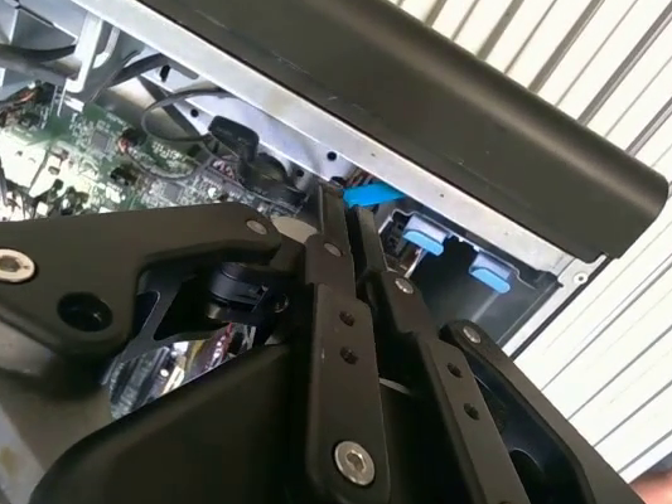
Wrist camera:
Relative to point (416, 392), point (591, 250) is further back by 85 mm.
In this image, the depth of point (574, 98) is roughly 311 mm.
The camera is separated from point (439, 180) by 174 mm.
